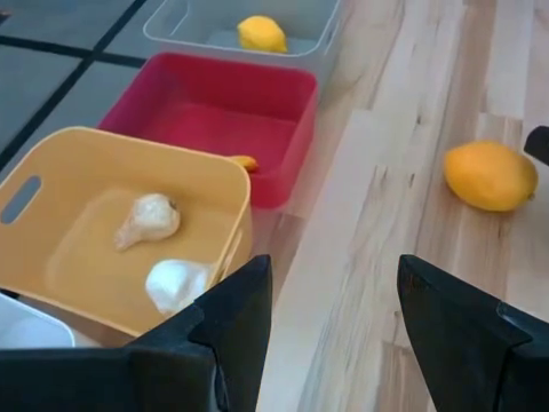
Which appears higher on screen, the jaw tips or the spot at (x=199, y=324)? The jaw tips
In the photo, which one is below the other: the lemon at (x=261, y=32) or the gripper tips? The gripper tips
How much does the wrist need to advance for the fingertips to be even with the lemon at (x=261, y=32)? 37.0 centimetres
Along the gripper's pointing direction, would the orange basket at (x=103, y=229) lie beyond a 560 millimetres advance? Nope
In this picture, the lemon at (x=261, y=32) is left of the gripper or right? Left
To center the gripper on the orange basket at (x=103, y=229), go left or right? Left
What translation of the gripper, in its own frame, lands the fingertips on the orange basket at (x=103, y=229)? 20.3 centimetres to the left, 8.5 centimetres down and 23.3 centimetres forward
